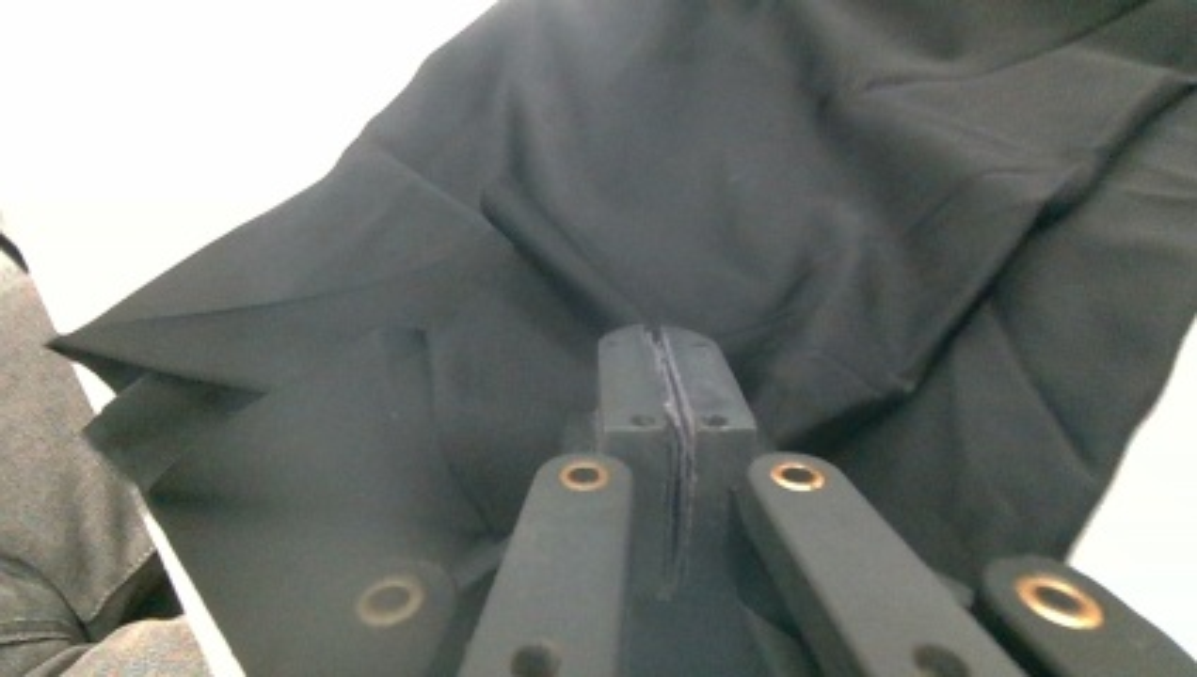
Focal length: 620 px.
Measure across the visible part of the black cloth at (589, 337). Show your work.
Physical size ~ 28.5 cm
Opposite edges: (66, 337), (1178, 337)
Size in pixels = 1178 - 66 = 1112 px
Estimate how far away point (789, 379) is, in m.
0.150
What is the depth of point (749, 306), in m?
0.167
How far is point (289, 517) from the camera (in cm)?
14.7
